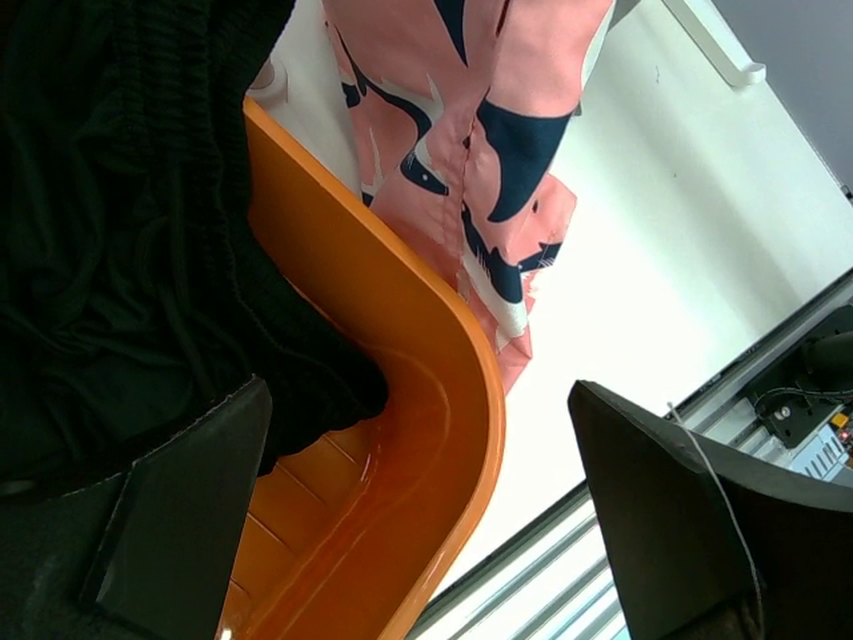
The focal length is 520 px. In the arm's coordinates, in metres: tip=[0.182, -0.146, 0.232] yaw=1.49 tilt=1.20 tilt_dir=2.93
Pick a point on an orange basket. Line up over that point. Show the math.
Orange basket: pixel (440, 347)
Spot straight below the gripper: (325, 447)
Gap right in the image ≈ 0.035 m
Gap up in the image ≈ 0.038 m
Image right, in the arm's axes = (cos(yaw), sin(yaw)) = (cos(1.49), sin(1.49)) = (0.081, 0.997)
Image up, in the arm's axes = (-sin(yaw), cos(yaw)) = (-0.997, 0.081)
Move = gap right × image right + gap up × image up = 0.035 × (0.081, 0.997) + 0.038 × (-0.997, 0.081) = (-0.035, 0.038) m
Target = tip + move = (0.182, -0.146) + (-0.035, 0.038) = (0.147, -0.108) m
Distance to move = √((-0.035)² + 0.038²) = 0.052 m
Already lined up (within 0.02 m)? 0.052 ≥ 0.02, so no
